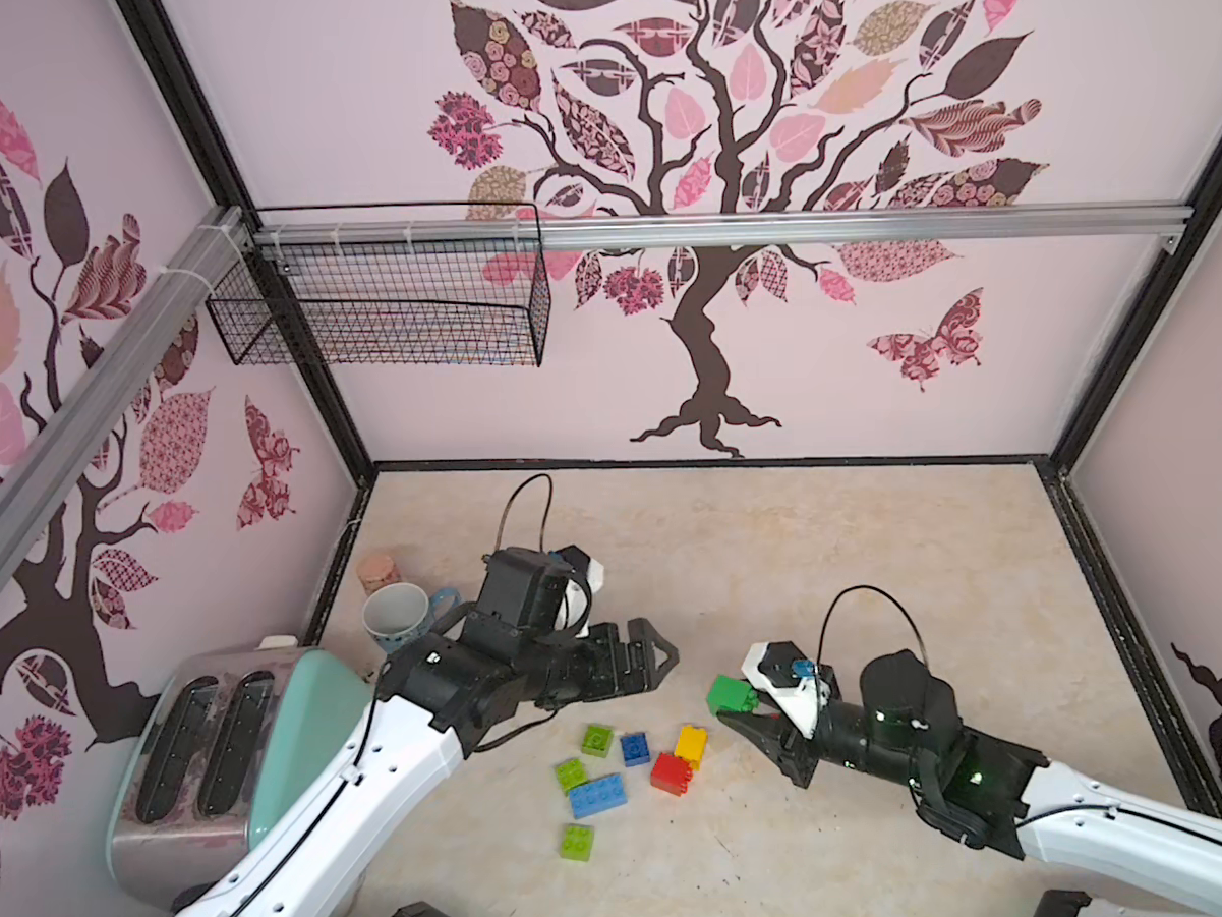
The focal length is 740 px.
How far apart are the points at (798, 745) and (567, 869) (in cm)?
35.3
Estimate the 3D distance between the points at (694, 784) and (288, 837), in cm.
53.2
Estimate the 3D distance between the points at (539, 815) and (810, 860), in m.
0.32
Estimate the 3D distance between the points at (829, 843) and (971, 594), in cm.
42.7
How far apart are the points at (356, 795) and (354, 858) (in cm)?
3.7
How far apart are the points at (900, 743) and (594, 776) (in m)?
0.43
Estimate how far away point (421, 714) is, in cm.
49.7
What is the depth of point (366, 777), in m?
0.47
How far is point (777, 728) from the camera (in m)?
0.66
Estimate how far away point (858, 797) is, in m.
0.89
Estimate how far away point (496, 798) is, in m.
0.90
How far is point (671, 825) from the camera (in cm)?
86.2
